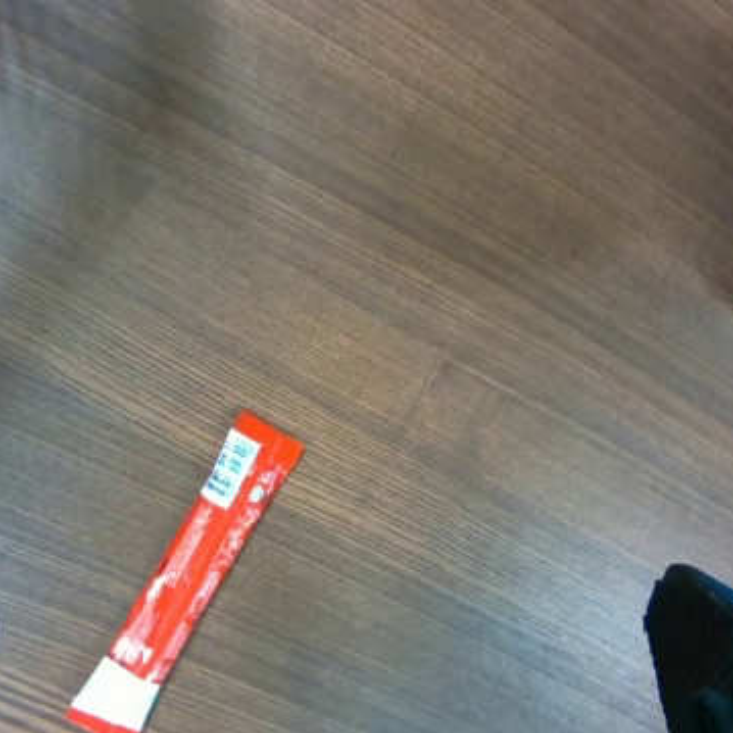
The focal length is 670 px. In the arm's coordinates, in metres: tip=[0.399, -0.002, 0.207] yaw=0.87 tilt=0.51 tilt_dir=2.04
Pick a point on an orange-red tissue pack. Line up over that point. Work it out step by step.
Orange-red tissue pack: at (262, 452)
Going straight down, the gripper lands at: (220, 446)
Offset right in the image: about 0.020 m
Offset up in the image: about -0.003 m
Image right, in the arm's axes = (cos(yaw), sin(yaw)) = (cos(0.87), sin(0.87)) = (0.645, 0.764)
Image up, in the arm's axes = (-sin(yaw), cos(yaw)) = (-0.764, 0.645)
Move = offset right * image right + offset up * image up = 0.020 * (0.645, 0.764) + (-0.003) * (-0.764, 0.645) = (0.015, 0.013) m
Target = tip + move = (0.399, -0.002) + (0.015, 0.013) = (0.414, 0.011) m
Distance to move = sqrt(0.015^2 + 0.013^2) = 0.01985 m
Already lined up (within 0.02 m)? 0.01985 < 0.02, so yes
